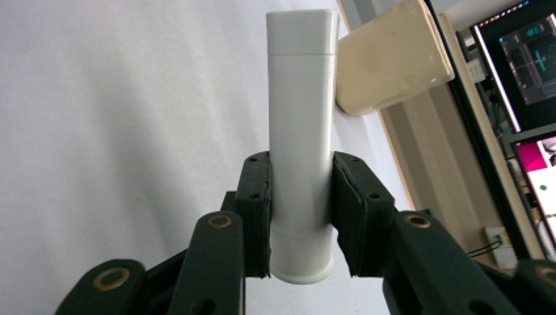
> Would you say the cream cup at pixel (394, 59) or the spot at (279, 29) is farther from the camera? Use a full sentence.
Out of the cream cup at pixel (394, 59) and the spot at (279, 29), the one further from the camera is the cream cup at pixel (394, 59).
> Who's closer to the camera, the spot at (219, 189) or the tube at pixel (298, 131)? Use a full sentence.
Between the spot at (219, 189) and the tube at pixel (298, 131), the lens is nearest to the tube at pixel (298, 131).
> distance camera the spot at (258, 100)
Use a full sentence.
Relative to the camera, the spot at (258, 100) sits at a depth of 210 mm.
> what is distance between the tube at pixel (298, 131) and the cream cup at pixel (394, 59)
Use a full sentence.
Going straight from the tube at pixel (298, 131) to the cream cup at pixel (394, 59) covers 230 mm.
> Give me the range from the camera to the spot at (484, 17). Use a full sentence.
Along the camera's viewing axis, the spot at (484, 17) is 1502 mm out.
